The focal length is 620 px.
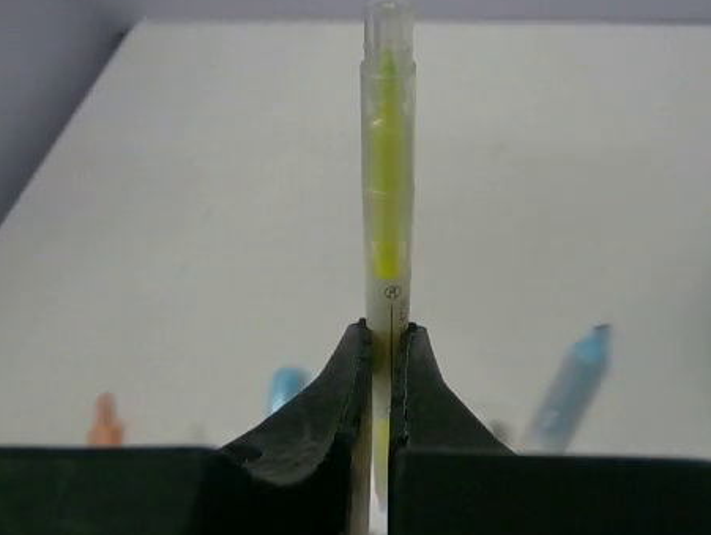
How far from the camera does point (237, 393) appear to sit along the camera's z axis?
52.3 cm

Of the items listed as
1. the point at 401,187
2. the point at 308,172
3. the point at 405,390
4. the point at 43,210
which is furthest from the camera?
the point at 43,210

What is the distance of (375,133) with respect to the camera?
120mm

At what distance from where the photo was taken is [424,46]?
2.050 ft

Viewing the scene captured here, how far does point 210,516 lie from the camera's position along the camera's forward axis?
0.038 meters

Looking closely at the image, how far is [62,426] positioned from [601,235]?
0.500 metres

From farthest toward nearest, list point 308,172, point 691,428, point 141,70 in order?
point 141,70 → point 308,172 → point 691,428

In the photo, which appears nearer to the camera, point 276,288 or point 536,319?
point 536,319

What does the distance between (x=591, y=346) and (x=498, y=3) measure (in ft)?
1.150

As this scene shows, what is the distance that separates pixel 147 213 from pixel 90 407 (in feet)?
0.679

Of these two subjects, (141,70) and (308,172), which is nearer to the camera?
(308,172)

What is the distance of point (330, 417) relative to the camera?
91 millimetres

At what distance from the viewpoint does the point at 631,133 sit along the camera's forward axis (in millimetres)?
482

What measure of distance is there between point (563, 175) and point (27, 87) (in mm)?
693

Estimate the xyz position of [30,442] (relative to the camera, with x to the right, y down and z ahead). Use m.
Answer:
(-0.296, 0.160, 0.593)

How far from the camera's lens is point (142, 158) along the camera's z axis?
0.724 m

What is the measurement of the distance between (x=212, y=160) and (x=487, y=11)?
1.059ft

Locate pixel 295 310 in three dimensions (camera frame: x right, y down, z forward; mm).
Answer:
(-50, 36, 538)

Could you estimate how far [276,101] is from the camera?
67.6 cm

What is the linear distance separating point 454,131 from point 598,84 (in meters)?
0.131

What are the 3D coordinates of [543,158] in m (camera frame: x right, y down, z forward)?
(0.157, -0.091, 0.506)

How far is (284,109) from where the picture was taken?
665 millimetres

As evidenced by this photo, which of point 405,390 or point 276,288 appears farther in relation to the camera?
point 276,288
